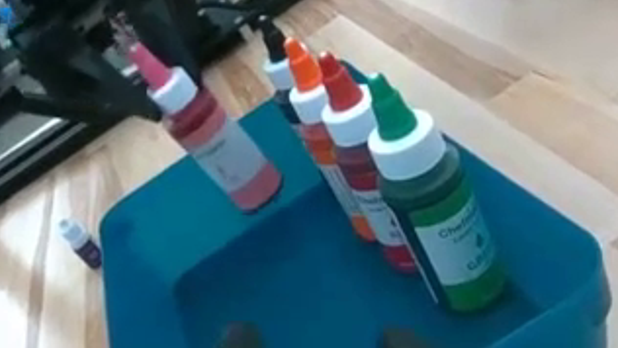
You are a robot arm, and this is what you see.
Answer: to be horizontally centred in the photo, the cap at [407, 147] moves left.
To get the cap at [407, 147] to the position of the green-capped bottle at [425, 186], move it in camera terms 9 millimeters to the right, 14 millimeters down and 7 millimeters forward.
